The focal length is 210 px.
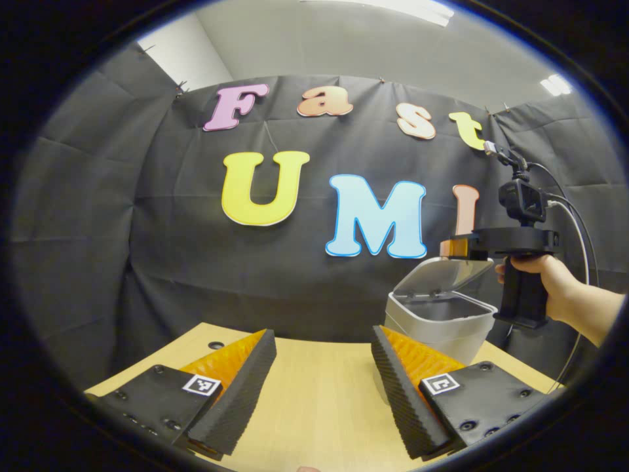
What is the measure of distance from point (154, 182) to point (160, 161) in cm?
11.9

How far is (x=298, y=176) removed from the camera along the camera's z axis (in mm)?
726

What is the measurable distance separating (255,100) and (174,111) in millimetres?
490

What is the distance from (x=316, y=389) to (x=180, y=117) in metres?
1.382

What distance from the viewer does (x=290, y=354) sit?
23.40 inches

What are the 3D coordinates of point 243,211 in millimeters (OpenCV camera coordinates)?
(-257, -102, 722)

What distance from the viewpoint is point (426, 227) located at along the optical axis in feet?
2.249

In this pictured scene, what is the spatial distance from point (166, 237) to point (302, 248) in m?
0.588

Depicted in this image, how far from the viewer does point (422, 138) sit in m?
0.717

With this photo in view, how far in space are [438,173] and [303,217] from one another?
57.6cm

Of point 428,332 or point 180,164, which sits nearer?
point 428,332

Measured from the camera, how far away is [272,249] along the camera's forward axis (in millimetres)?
726

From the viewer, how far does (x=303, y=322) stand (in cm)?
72.3

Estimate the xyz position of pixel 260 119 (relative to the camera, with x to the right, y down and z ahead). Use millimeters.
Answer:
(-232, -561, 741)

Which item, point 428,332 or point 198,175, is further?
point 198,175

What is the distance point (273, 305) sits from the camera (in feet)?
2.376

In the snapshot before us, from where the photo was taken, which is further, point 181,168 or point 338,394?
point 181,168

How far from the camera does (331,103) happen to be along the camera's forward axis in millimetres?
743

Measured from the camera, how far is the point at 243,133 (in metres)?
0.740

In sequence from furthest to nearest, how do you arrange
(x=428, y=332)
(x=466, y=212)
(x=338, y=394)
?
1. (x=466, y=212)
2. (x=338, y=394)
3. (x=428, y=332)

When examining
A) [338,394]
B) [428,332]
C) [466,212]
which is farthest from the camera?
[466,212]

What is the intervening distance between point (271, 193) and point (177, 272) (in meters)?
0.540

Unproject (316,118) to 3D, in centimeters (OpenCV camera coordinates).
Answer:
(0.6, -54.8, 74.0)
